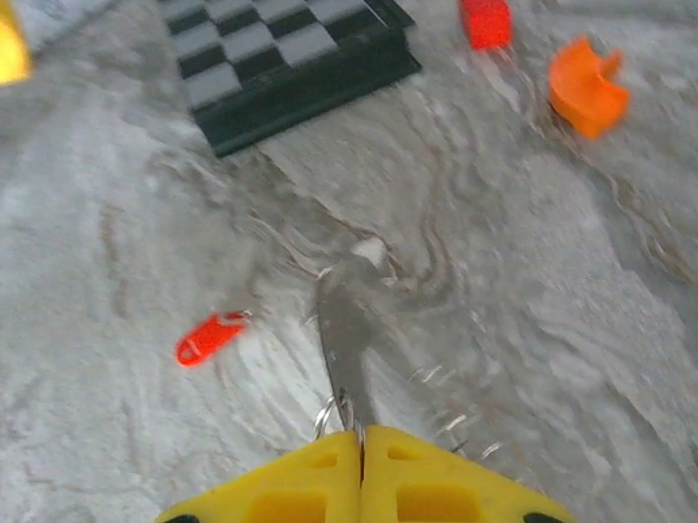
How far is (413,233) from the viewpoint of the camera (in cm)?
32.2

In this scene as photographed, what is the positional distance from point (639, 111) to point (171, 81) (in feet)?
1.317

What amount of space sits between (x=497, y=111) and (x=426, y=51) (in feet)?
0.329

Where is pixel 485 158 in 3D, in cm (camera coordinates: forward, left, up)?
(34.4, -9.0, 6.8)

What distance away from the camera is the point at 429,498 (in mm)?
72

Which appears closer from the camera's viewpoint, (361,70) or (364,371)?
(364,371)

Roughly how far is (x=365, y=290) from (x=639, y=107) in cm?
21.8

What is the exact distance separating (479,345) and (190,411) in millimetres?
158

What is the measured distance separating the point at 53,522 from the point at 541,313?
0.890 ft

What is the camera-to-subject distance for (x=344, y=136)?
392mm

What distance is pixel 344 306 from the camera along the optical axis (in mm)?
302

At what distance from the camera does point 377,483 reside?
0.072 metres

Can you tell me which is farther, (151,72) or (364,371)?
(151,72)

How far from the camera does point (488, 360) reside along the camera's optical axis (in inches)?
10.35

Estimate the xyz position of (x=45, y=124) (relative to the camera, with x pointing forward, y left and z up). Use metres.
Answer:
(0.513, 0.297, 0.134)

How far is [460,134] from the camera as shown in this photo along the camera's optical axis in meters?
0.364

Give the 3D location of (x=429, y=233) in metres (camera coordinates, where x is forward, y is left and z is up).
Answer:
(0.319, -0.049, 0.017)

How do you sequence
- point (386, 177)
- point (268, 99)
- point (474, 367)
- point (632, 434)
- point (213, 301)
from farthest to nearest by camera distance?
point (268, 99), point (386, 177), point (213, 301), point (474, 367), point (632, 434)

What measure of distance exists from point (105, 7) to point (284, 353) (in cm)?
62.6

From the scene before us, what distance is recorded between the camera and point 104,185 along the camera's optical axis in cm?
42.8

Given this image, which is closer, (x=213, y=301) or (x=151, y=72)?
(x=213, y=301)

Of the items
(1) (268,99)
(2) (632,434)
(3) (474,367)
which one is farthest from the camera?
(1) (268,99)

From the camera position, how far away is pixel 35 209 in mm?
432
